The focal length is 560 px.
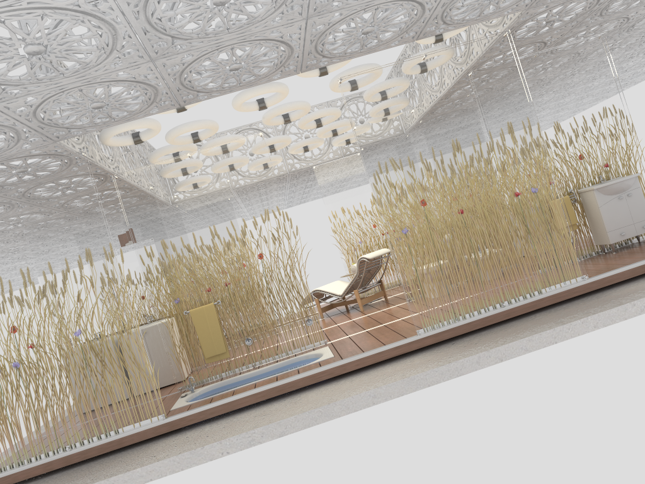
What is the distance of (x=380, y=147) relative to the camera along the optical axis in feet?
17.8

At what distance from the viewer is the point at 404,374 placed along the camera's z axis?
4.81 m

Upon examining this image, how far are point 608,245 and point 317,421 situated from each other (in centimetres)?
445

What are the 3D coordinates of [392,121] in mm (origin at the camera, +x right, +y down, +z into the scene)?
(683, -1174, 5435)

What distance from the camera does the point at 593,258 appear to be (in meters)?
6.72

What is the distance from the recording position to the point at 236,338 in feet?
21.2

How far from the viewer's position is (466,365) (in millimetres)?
4709

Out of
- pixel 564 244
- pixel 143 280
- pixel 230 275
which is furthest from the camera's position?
pixel 143 280

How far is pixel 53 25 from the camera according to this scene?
5328 millimetres

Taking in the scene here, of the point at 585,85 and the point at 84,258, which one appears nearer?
the point at 84,258

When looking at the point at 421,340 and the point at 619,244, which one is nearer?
the point at 421,340

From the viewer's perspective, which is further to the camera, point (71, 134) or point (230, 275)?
point (230, 275)

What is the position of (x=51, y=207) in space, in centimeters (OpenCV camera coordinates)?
(-249, -32, 515)

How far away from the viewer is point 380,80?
5.44 m

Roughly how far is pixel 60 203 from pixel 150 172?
1446 millimetres

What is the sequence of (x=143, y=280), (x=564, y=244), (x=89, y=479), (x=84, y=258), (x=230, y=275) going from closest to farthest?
(x=89, y=479), (x=84, y=258), (x=564, y=244), (x=230, y=275), (x=143, y=280)

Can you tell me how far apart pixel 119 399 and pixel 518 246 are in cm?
406

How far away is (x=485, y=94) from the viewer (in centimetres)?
552

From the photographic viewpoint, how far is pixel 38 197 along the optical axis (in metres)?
5.14

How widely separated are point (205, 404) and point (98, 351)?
109 cm

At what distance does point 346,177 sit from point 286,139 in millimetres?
1551

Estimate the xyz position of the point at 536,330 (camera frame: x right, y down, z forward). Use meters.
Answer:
(1.87, 0.77, 4.88)

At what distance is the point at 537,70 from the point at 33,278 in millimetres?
6099
